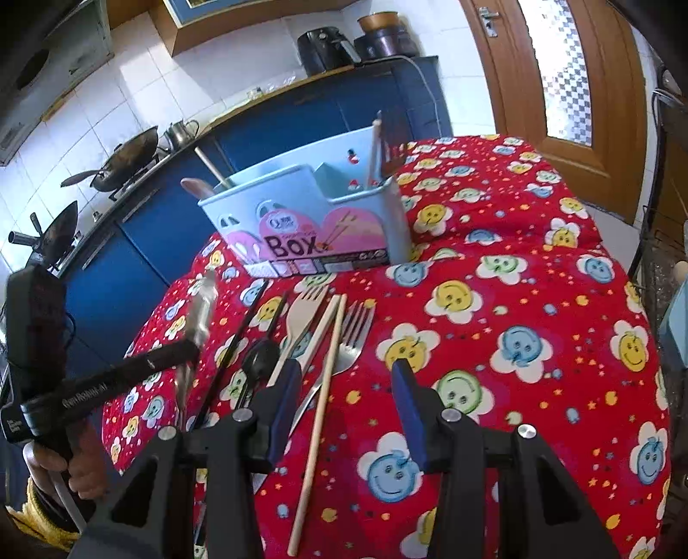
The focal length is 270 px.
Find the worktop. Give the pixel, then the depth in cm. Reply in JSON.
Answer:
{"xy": [538, 301], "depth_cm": 14.3}

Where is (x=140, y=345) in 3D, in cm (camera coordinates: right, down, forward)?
(-29.9, 6.8, 29.7)

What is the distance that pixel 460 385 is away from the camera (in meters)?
0.132

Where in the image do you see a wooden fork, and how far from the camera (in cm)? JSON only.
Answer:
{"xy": [303, 310], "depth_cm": 21.1}

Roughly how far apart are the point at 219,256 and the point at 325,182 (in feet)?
0.774

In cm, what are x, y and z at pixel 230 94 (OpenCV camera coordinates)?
(-55.2, -98.5, 89.9)

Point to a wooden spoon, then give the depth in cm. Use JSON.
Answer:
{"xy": [196, 187], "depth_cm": 20.5}

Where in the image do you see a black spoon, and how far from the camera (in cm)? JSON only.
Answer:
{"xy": [260, 357], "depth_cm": 19.4}

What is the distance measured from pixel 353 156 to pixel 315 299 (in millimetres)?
133

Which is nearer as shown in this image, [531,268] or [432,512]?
[432,512]

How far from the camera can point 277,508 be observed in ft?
0.380

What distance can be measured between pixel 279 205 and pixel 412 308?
0.133 meters

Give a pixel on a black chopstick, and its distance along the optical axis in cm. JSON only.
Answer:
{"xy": [230, 350], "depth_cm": 22.0}

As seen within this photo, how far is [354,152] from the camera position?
21.1cm

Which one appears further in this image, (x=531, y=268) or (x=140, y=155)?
(x=140, y=155)

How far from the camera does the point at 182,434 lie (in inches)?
2.61

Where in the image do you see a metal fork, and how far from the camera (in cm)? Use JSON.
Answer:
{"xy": [355, 336], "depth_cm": 18.4}

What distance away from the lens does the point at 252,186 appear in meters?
0.193

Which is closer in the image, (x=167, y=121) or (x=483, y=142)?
(x=483, y=142)

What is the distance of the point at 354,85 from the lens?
785 millimetres

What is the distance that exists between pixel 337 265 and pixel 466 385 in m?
0.154

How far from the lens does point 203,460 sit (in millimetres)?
62

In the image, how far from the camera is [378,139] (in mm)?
130
